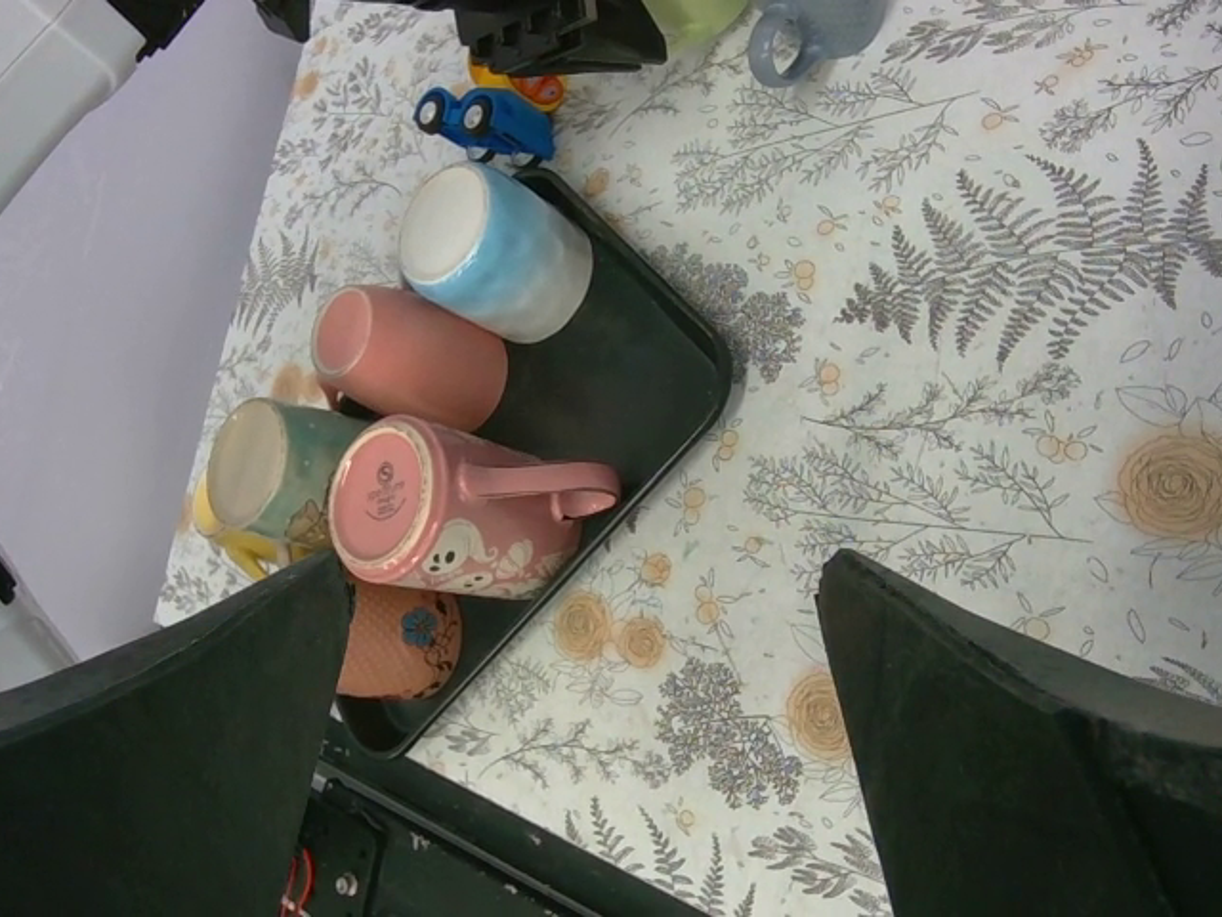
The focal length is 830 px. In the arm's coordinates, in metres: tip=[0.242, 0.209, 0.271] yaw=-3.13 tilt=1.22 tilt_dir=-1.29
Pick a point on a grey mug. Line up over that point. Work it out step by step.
Grey mug: pixel (833, 39)
Spot straight below the gripper: (951, 636)
Gap right in the picture ≈ -0.018 m
Gap up in the picture ≈ 0.300 m
Picture right, in the arm's axes = (cos(yaw), sin(yaw)) = (cos(-3.13), sin(-3.13)) = (-1.000, -0.012)
Picture up, in the arm's axes = (-sin(yaw), cos(yaw)) = (0.012, -1.000)
Move = gap right × picture right + gap up × picture up = -0.018 × (-1.000, -0.012) + 0.300 × (0.012, -1.000) = (0.022, -0.300) m
New position = tip + move = (0.242, 0.209) + (0.022, -0.300) = (0.264, -0.091) m
Distance to move = √(0.022² + (-0.300)²) = 0.301 m
Lined up to begin with (within 0.02 m)? 0.301 ≥ 0.02, so no
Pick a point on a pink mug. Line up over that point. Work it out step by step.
Pink mug: pixel (457, 514)
Spot straight below the gripper: (951, 636)
Gap right in the picture ≈ -0.194 m
Gap up in the picture ≈ 0.060 m
Picture right, in the arm's axes = (cos(yaw), sin(yaw)) = (cos(-3.13), sin(-3.13)) = (-1.000, -0.012)
Picture up, in the arm's axes = (-sin(yaw), cos(yaw)) = (0.012, -1.000)
Move = gap right × picture right + gap up × picture up = -0.194 × (-1.000, -0.012) + 0.060 × (0.012, -1.000) = (0.195, -0.058) m
New position = tip + move = (0.242, 0.209) + (0.195, -0.058) = (0.437, 0.151) m
Distance to move = √(0.195² + (-0.058)²) = 0.203 m
Lined up to begin with (within 0.02 m)? 0.203 ≥ 0.02, so no
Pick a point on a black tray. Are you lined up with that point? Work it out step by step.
Black tray: pixel (581, 411)
Spot straight below the gripper: (951, 636)
Gap right in the picture ≈ -0.194 m
Gap up in the picture ≈ 0.139 m
Picture right, in the arm's axes = (cos(yaw), sin(yaw)) = (cos(-3.13), sin(-3.13)) = (-1.000, -0.012)
Picture up, in the arm's axes = (-sin(yaw), cos(yaw)) = (0.012, -1.000)
Move = gap right × picture right + gap up × picture up = -0.194 × (-1.000, -0.012) + 0.139 × (0.012, -1.000) = (0.196, -0.137) m
New position = tip + move = (0.242, 0.209) + (0.196, -0.137) = (0.438, 0.072) m
Distance to move = √(0.196² + (-0.137)²) = 0.239 m
Lined up (within 0.02 m)? 0.239 ≥ 0.02, so no
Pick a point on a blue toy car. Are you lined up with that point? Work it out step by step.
Blue toy car: pixel (491, 123)
Spot straight below the gripper: (951, 636)
Gap right in the picture ≈ -0.221 m
Gap up in the picture ≈ 0.320 m
Picture right, in the arm's axes = (cos(yaw), sin(yaw)) = (cos(-3.13), sin(-3.13)) = (-1.000, -0.012)
Picture up, in the arm's axes = (-sin(yaw), cos(yaw)) = (0.012, -1.000)
Move = gap right × picture right + gap up × picture up = -0.221 × (-1.000, -0.012) + 0.320 × (0.012, -1.000) = (0.225, -0.317) m
New position = tip + move = (0.242, 0.209) + (0.225, -0.317) = (0.467, -0.108) m
Distance to move = √(0.225² + (-0.317)²) = 0.389 m
Lined up (within 0.02 m)? 0.389 ≥ 0.02, so no
